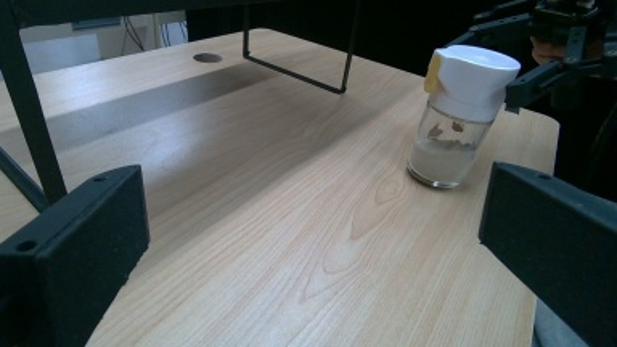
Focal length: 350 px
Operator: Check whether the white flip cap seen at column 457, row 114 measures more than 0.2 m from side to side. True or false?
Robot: false
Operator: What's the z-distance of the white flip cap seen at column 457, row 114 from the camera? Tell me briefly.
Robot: Roughly 0.379 m from the viewpoint.
